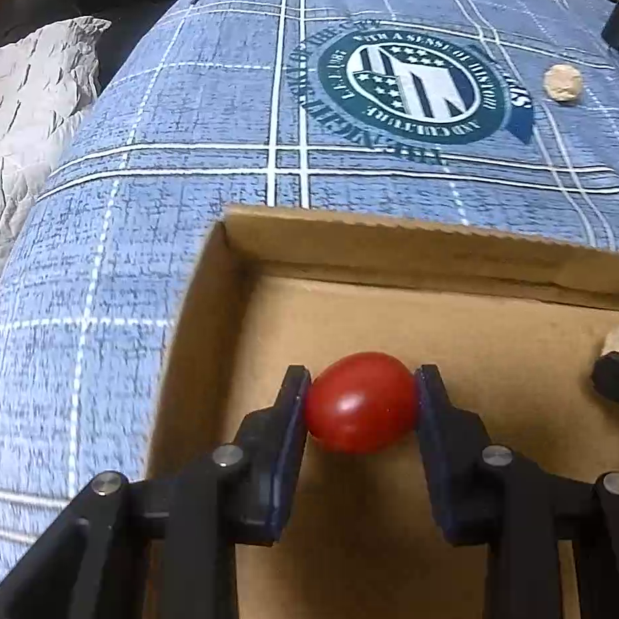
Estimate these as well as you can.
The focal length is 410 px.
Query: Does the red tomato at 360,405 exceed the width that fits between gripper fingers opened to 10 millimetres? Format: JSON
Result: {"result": true}
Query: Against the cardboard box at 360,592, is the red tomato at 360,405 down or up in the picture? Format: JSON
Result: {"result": "up"}
